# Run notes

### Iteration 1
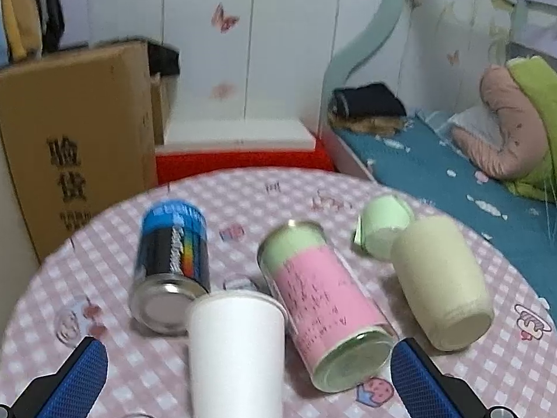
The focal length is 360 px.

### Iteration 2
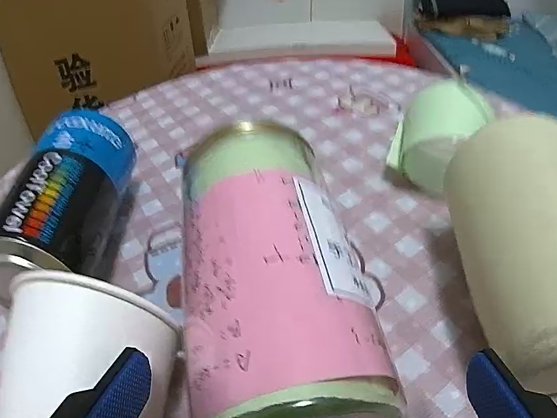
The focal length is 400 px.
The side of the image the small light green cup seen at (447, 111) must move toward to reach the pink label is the left.
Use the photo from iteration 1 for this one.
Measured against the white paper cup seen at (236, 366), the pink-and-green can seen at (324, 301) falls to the right in the image.
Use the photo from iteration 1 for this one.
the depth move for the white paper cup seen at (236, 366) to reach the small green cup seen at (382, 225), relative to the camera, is farther
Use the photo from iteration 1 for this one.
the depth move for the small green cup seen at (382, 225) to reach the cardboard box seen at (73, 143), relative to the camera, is farther
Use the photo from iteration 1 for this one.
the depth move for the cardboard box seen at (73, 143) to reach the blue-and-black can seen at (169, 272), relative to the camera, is closer
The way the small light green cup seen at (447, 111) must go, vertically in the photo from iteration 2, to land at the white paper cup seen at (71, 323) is down.
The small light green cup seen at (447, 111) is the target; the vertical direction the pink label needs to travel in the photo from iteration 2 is up.
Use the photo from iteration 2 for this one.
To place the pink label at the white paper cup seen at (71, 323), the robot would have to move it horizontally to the left in the image.
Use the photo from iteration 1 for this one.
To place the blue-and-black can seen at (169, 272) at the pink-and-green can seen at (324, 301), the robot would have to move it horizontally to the right in the image.
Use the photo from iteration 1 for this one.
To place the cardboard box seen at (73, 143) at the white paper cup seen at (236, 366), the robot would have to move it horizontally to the right in the image.
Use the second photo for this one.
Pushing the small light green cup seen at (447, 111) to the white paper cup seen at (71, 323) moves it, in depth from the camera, closer
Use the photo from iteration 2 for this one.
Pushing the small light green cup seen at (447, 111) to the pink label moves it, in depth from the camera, closer
